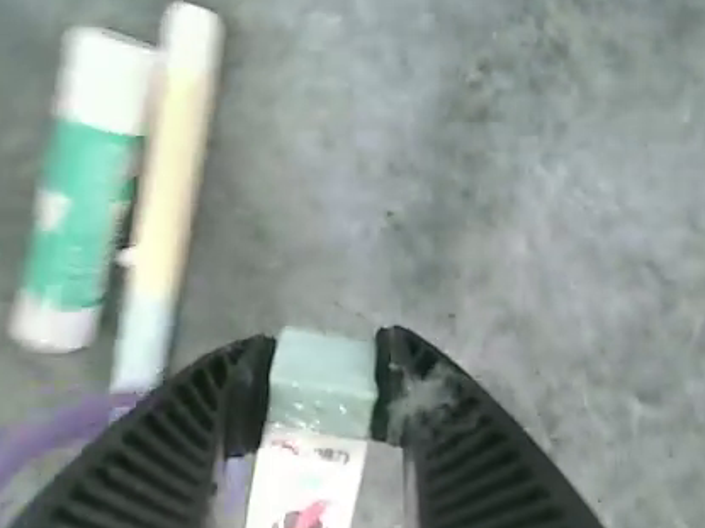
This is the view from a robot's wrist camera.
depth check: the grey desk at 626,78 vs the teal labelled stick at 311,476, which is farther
the grey desk
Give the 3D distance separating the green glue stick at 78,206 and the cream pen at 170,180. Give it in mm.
22 mm
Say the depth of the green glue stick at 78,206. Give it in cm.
18 cm
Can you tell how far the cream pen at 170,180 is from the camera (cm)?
19 cm
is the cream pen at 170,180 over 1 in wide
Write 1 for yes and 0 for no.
0
